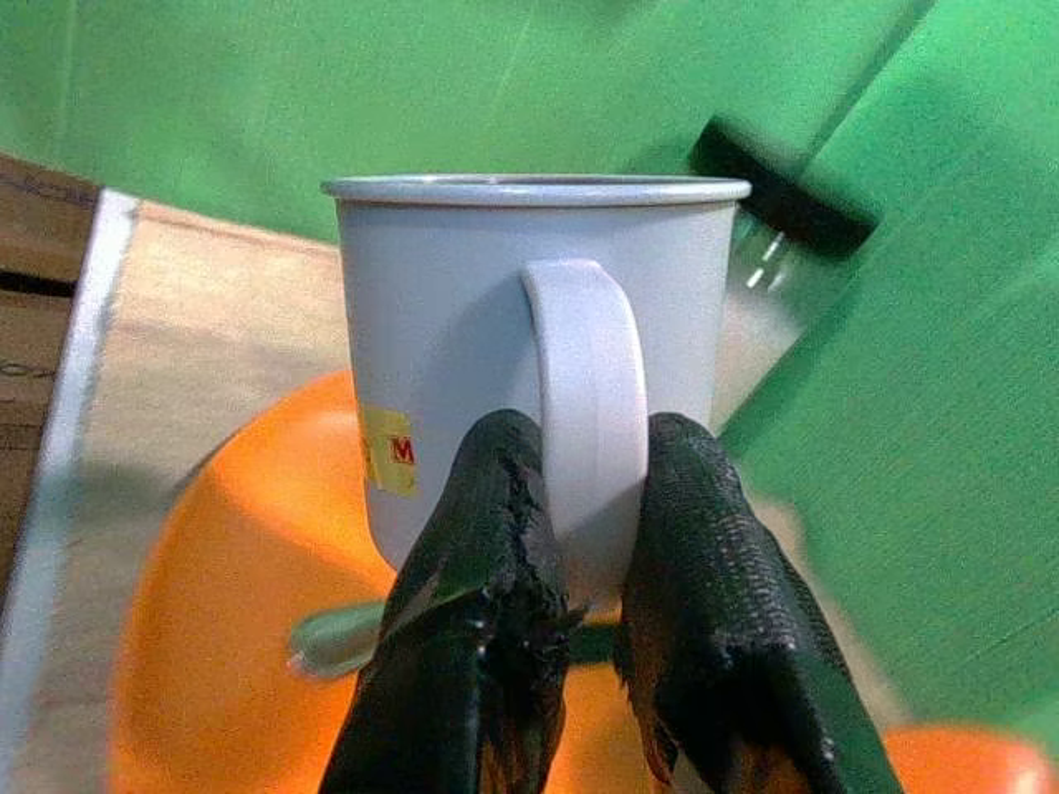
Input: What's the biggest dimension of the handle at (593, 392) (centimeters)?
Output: It comes to about 4.7 cm.
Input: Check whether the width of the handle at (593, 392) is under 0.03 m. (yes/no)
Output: Yes
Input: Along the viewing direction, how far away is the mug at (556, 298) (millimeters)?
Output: About 88 mm.
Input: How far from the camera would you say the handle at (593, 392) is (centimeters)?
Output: It's roughly 7.7 cm from the lens.
